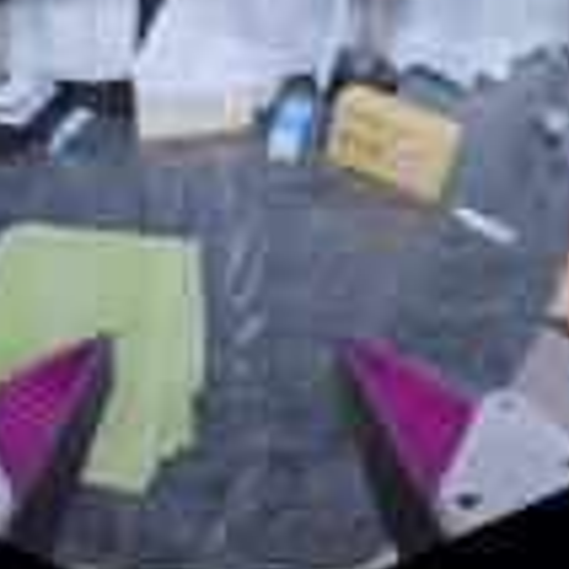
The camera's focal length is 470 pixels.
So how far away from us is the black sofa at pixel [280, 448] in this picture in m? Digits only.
Can't see any black sofa.
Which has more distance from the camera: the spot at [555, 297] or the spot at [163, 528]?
spot at [555, 297]
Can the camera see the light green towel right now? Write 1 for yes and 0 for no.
1
